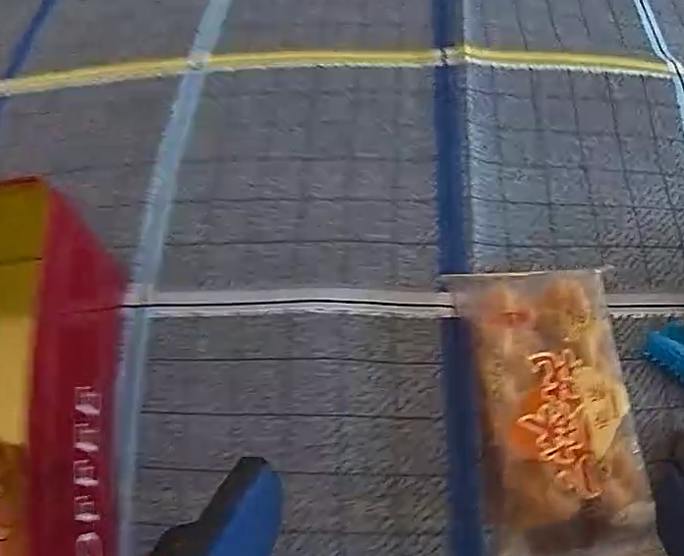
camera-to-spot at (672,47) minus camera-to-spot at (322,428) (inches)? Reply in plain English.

The camera's distance to the spot at (672,47) is greater than its distance to the spot at (322,428) by 2.6 in.

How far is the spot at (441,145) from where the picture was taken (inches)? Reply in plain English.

The scene depth at the spot at (441,145) is 8.5 in.

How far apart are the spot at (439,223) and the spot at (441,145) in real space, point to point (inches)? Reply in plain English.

The segment joining the spot at (439,223) and the spot at (441,145) has a length of 1.3 in.

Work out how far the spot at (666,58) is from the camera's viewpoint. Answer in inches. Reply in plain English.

The range from the camera to the spot at (666,58) is 9.2 in.

